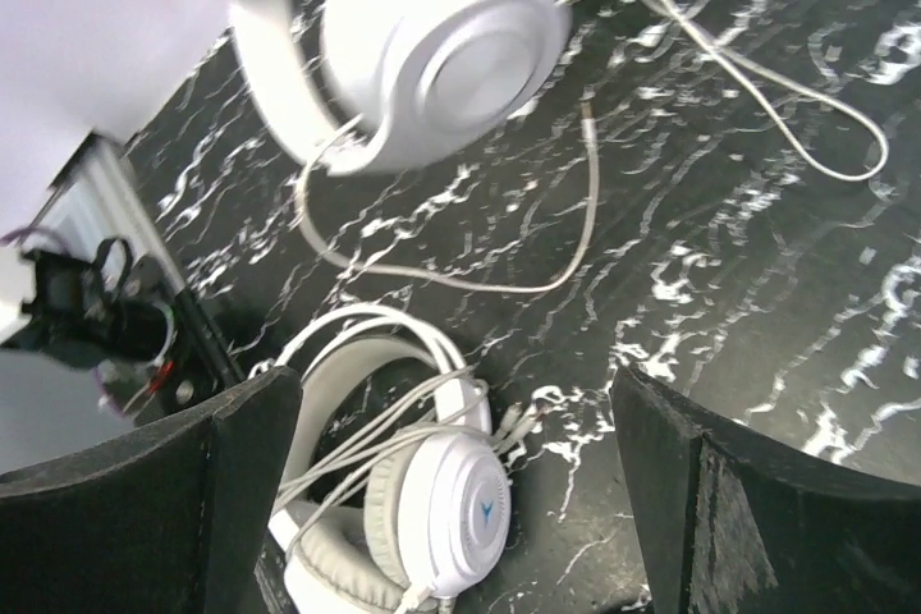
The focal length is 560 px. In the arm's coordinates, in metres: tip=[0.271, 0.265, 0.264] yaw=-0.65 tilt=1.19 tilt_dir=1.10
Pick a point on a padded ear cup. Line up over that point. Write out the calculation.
Padded ear cup: pixel (388, 472)
Where the gripper would land: (620, 433)
Error right in the picture ≈ -0.120 m
Error up in the picture ≈ -0.024 m
Picture right, in the arm's axes = (cos(yaw), sin(yaw)) = (cos(-0.65), sin(-0.65)) = (0.796, -0.605)
Picture up, in the arm's axes = (-sin(yaw), cos(yaw)) = (0.605, 0.796)
Move = error right × picture right + error up × picture up = -0.120 × (0.796, -0.605) + (-0.024) × (0.605, 0.796) = (-0.110, 0.053) m
Goal = tip + move = (0.271, 0.265) + (-0.110, 0.053) = (0.161, 0.318) m
Length of the move = √((-0.110)² + 0.053²) = 0.122 m
Lined up before the move (within 0.02 m)? 0.122 ≥ 0.02, so no
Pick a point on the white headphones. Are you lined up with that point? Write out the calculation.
White headphones: pixel (438, 64)
Where the gripper would land: (620, 433)
Error right in the picture ≈ -0.004 m
Error up in the picture ≈ 0.100 m
Picture right, in the arm's axes = (cos(yaw), sin(yaw)) = (cos(-0.65), sin(-0.65)) = (0.796, -0.605)
Picture up, in the arm's axes = (-sin(yaw), cos(yaw)) = (0.605, 0.796)
Move = error right × picture right + error up × picture up = -0.004 × (0.796, -0.605) + 0.100 × (0.605, 0.796) = (0.057, 0.082) m
Goal = tip + move = (0.271, 0.265) + (0.057, 0.082) = (0.328, 0.347) m
Length of the move = √(0.057² + 0.082²) = 0.100 m
Lined up (within 0.02 m)? 0.100 ≥ 0.02, so no
